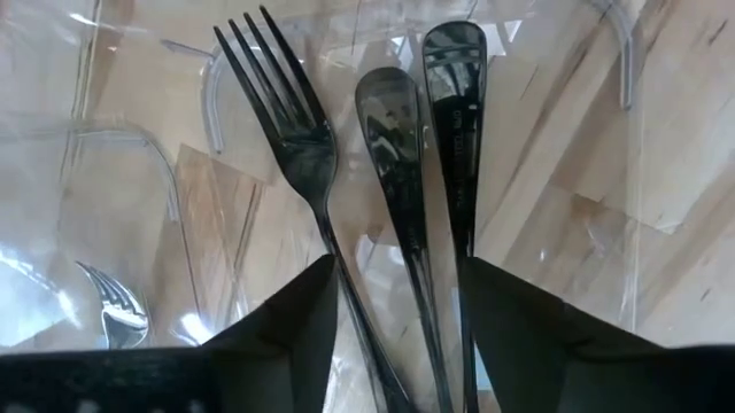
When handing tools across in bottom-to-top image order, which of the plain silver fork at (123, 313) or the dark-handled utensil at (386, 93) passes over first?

the plain silver fork

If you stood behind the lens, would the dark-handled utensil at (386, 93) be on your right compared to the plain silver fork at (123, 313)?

yes

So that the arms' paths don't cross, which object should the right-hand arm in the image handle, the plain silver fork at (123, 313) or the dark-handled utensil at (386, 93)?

the dark-handled utensil

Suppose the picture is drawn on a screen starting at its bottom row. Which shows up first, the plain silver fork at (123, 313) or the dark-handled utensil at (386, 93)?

the plain silver fork

